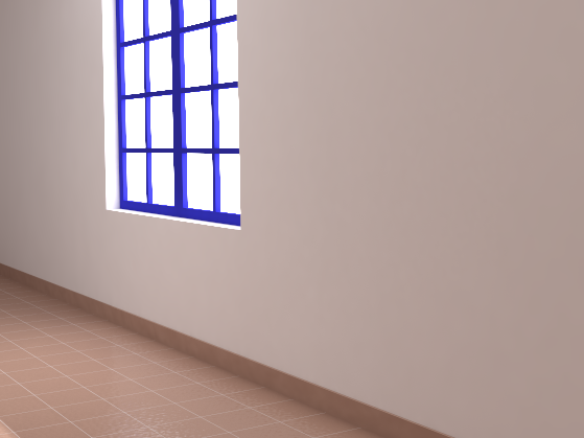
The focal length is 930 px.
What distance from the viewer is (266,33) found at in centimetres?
418

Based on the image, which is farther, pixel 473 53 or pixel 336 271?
pixel 336 271

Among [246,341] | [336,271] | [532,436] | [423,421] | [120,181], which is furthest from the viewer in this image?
[120,181]

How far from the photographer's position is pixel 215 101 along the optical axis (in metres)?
4.84

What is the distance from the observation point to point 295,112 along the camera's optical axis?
4024 millimetres

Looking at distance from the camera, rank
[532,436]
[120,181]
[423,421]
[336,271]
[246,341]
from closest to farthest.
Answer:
[532,436]
[423,421]
[336,271]
[246,341]
[120,181]

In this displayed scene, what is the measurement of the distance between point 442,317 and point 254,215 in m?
1.30

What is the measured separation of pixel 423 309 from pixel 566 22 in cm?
116

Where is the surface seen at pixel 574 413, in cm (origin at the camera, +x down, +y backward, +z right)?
(58, -288, 84)

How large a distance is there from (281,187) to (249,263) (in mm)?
479

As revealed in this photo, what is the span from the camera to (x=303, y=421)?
3836 mm

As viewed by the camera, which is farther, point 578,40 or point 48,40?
point 48,40

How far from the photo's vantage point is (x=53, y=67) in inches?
261

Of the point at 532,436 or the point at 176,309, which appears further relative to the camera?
the point at 176,309

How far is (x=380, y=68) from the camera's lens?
3518 millimetres

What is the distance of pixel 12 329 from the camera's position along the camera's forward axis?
18.7 feet

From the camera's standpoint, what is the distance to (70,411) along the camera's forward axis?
3.99m

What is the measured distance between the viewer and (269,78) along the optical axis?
165 inches

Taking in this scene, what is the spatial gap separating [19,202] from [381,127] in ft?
15.5

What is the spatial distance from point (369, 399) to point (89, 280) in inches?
119

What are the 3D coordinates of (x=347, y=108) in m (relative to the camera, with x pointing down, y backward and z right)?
(-0.44, -3.71, 0.22)

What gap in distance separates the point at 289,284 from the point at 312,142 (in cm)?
66

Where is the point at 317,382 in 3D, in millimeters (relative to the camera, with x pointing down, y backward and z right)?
(690, -4018, 104)
